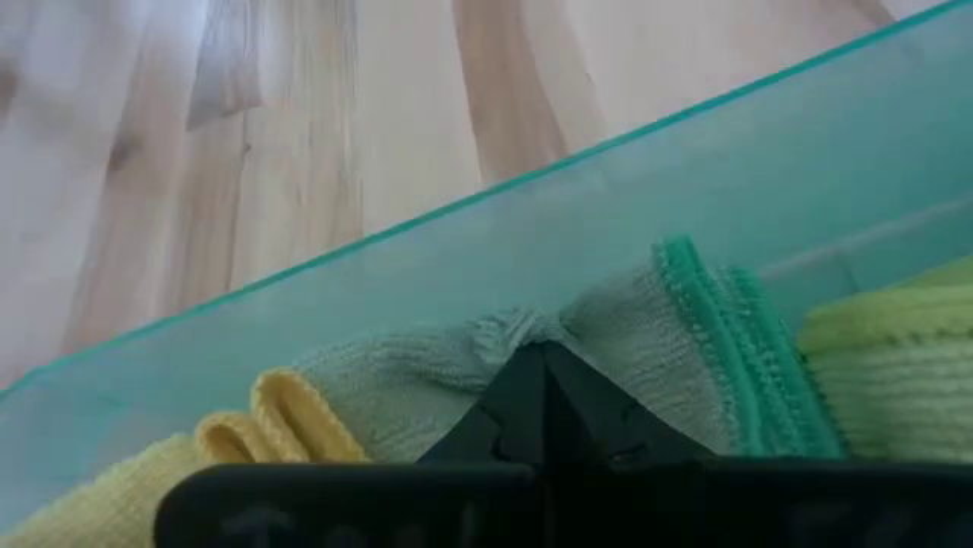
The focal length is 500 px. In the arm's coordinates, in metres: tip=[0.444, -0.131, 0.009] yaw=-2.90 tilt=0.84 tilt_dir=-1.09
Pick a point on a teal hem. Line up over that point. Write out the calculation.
Teal hem: pixel (719, 340)
Spot straight below the gripper: (548, 381)
Error right in the picture ≈ 0.039 m
Error up in the picture ≈ 0.003 m
Picture right, in the arm's axes = (cos(yaw), sin(yaw)) = (cos(-2.90), sin(-2.90)) = (-0.971, -0.239)
Picture up, in the arm's axes = (-sin(yaw), cos(yaw)) = (0.239, -0.971)
Move = error right · picture right + error up · picture up = 0.039 · (-0.971, -0.239) + 0.003 · (0.239, -0.971) = (-0.037, -0.012) m
Target = tip + move = (0.444, -0.131) + (-0.037, -0.012) = (0.407, -0.143) m
Length of the move = √((-0.037)² + (-0.012)²) = 0.039 m
Lined up to begin with (within 0.02 m)? 0.039 ≥ 0.02, so no
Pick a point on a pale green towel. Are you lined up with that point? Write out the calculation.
Pale green towel: pixel (511, 326)
Spot straight below the gripper: (548, 381)
Error right in the picture ≈ -0.005 m
Error up in the picture ≈ 0.008 m
Picture right, in the arm's axes = (cos(yaw), sin(yaw)) = (cos(-2.90), sin(-2.90)) = (-0.971, -0.239)
Picture up, in the arm's axes = (-sin(yaw), cos(yaw)) = (0.239, -0.971)
Move = error right · picture right + error up · picture up = -0.005 · (-0.971, -0.239) + 0.008 · (0.239, -0.971) = (0.007, -0.007) m
Target = tip + move = (0.444, -0.131) + (0.007, -0.007) = (0.451, -0.138) m
Length of the move = √(0.007² + (-0.007)²) = 0.010 m
Lined up (within 0.02 m)? 0.010 < 0.02, so yes
